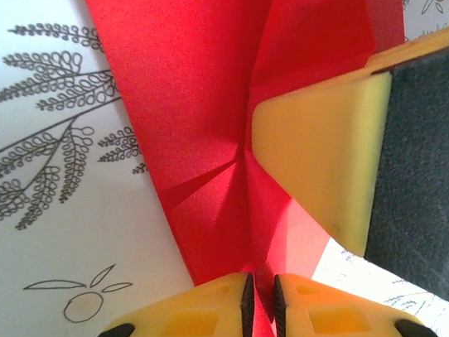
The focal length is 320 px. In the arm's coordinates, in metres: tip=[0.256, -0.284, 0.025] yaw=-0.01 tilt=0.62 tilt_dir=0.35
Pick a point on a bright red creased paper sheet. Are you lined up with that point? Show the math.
Bright red creased paper sheet: at (201, 45)
Going straight down, the gripper lands at: (260, 283)
Offset right in the picture ≈ -0.013 m
Offset up in the picture ≈ 0.067 m
Picture right, in the arm's axes = (cos(yaw), sin(yaw)) = (cos(-0.01), sin(-0.01)) = (1.000, -0.010)
Picture up, in the arm's axes = (-sin(yaw), cos(yaw)) = (0.010, 1.000)
Move = offset right × picture right + offset up × picture up = -0.013 × (1.000, -0.010) + 0.067 × (0.010, 1.000) = (-0.012, 0.067) m
Goal = tip + move = (0.256, -0.284) + (-0.012, 0.067) = (0.244, -0.217) m
Length of the move = √((-0.012)² + 0.067²) = 0.068 m
Lined up (within 0.02 m)? 0.068 ≥ 0.02, so no
